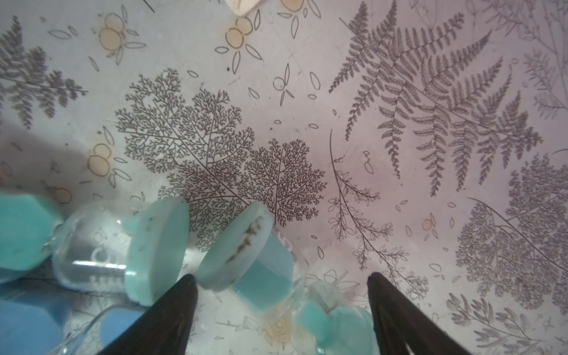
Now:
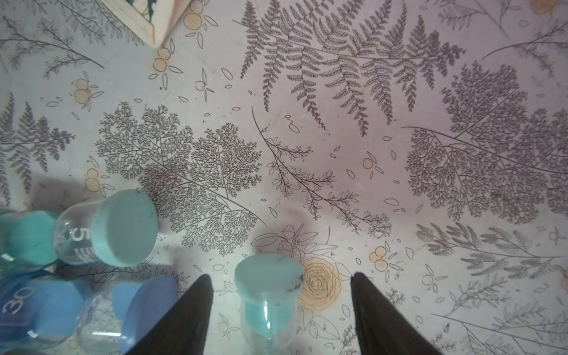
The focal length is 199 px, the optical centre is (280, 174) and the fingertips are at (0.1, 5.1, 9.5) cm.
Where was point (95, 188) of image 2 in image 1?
[102, 171]
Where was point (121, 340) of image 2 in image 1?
out of view
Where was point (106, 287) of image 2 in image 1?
[96, 319]
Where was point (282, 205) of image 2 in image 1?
[332, 247]
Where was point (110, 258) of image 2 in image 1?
[145, 298]
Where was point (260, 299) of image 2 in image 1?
out of view
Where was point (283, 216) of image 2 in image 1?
[329, 259]
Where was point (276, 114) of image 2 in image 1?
[355, 146]
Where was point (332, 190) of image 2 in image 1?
[386, 243]
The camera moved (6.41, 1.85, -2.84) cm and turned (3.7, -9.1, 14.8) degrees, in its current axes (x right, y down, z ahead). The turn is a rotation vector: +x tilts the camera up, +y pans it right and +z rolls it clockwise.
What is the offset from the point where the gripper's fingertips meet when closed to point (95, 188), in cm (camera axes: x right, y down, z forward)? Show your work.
In image 1: (102, 171)
Lens distortion: small
Without the rotation = (102, 171) rotated by (-3.7, 9.1, -14.8) degrees = (157, 220)
Parallax in x = 157 − 95 = 62 px
Pixels from centre = 157 − 280 = -123 px
Depth = (focal length × move right − pixels from centre × move ahead) ÷ parallax = (199 × 6.41 − (-123) × (-2.84)) ÷ 62 = (1275.59 − 349.32) ÷ 62 = 926.27 ÷ 62 = 14.9 cm
Right of the camera = (x − centre x) × depth ÷ focal length = (95 − 280) × 14.9 ÷ 199 = -13.9 cm
Down from the camera = (y − centre y) × depth ÷ focal length = (188 − 174) × 14.9 ÷ 199 = 1.0 cm
From the fingertips = (right, down, depth) − fingertips = (-13.9, 1.0, 14.9) − (0.1, 5.1, 9.5) = (-14.0, -4.1, 5.4) cm
Would the fingertips close on that exact spot? no
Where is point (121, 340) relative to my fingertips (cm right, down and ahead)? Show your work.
In image 1: out of view, so can't triangulate
Depth ≈ 11.7 cm
Right of the camera ≈ -9.4 cm
Down from the camera ≈ 9.2 cm
From the fingertips = (right, down, depth) − fingertips = (-9.4, 9.2, 11.7) − (0.1, 5.1, 9.5) = (-9.5, 4.1, 2.2) cm
Would the fingertips close on that exact spot? no
